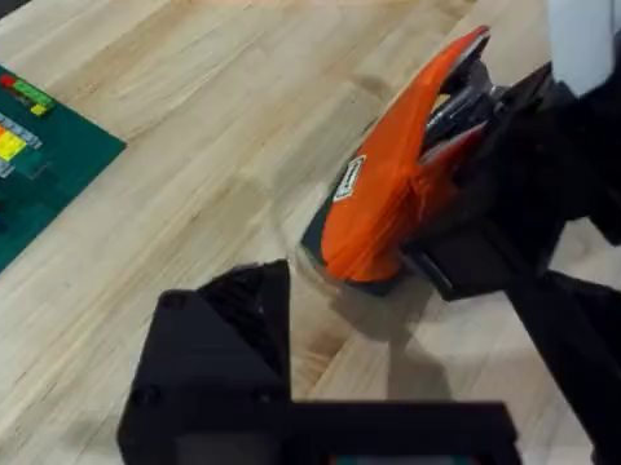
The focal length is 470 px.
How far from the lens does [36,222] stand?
1.098ft

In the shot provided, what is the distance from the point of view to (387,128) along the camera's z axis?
33.1 centimetres

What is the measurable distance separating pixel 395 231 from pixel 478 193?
8.7 cm

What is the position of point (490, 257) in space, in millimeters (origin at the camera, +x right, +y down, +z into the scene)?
(82, 12, 219)

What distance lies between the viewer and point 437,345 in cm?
34.9

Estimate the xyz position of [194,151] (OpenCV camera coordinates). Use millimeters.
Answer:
(-95, -66, 384)

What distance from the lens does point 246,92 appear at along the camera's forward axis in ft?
1.37

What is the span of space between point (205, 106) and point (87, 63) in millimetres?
110

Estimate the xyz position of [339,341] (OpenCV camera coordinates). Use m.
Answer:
(0.021, 0.078, 0.338)

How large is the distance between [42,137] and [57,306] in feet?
0.46

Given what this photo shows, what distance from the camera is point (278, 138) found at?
0.40m

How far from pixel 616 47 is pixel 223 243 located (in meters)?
0.26

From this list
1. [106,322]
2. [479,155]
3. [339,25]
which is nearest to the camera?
[479,155]

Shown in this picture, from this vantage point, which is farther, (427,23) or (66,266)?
(427,23)

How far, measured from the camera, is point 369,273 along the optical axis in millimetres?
318

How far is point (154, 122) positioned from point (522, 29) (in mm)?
396

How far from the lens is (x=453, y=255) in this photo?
23.2 centimetres

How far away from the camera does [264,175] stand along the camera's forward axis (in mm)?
386

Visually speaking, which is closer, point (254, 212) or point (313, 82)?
point (254, 212)

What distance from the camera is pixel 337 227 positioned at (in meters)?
0.32

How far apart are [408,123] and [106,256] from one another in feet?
0.75

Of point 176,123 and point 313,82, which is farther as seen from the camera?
point 313,82

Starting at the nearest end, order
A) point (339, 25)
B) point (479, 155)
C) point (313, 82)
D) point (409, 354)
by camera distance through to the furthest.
point (479, 155)
point (409, 354)
point (313, 82)
point (339, 25)
